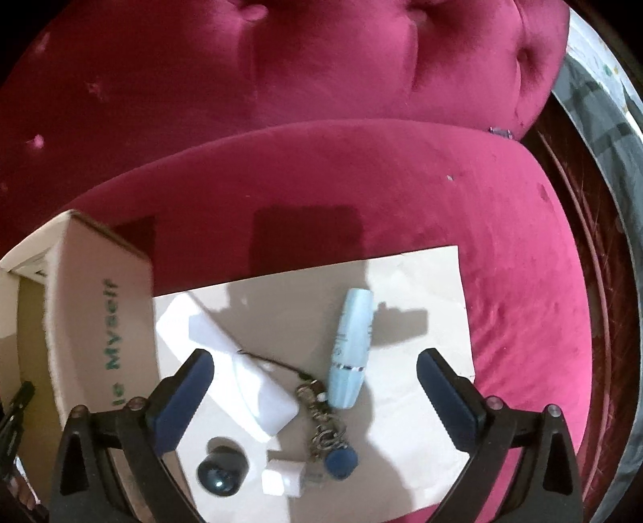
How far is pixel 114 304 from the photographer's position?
0.454 feet

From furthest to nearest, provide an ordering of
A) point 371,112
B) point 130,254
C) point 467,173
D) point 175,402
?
point 371,112
point 467,173
point 130,254
point 175,402

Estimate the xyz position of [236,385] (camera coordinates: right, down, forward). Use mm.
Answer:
(-59, 79, 163)

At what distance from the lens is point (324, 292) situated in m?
0.190

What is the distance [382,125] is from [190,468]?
425 millimetres

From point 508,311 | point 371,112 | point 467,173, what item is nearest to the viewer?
point 508,311

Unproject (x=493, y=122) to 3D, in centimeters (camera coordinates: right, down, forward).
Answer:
(27.0, -23.9, 25.1)

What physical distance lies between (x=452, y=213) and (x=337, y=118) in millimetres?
176

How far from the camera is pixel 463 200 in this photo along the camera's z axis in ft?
0.712

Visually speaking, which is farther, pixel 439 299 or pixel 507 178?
pixel 507 178

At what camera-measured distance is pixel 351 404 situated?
0.161 metres

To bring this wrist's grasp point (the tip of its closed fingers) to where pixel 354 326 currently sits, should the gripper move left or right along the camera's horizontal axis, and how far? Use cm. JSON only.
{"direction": "right", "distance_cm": 2.5}

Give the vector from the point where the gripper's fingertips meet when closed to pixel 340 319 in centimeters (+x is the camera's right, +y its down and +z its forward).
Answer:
(1.6, -0.5, 5.8)

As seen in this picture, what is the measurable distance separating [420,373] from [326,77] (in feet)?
0.939

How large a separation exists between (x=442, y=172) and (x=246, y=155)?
0.702ft

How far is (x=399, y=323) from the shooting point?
7.33 inches

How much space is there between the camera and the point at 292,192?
8.68 inches

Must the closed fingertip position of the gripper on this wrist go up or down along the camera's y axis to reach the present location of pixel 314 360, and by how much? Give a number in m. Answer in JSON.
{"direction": "down", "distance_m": 0.027}

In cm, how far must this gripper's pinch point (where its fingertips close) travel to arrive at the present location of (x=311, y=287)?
6.9

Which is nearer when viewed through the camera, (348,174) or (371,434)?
(371,434)

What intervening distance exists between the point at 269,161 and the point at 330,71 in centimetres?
12.6

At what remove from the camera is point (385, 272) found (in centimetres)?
19.0

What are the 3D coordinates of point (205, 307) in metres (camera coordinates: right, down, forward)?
(-0.094, 0.024, 0.191)

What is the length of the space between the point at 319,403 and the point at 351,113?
0.311 m

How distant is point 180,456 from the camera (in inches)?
6.40

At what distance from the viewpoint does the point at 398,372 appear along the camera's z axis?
18.0 cm

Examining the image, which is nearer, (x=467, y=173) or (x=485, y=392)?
(x=485, y=392)
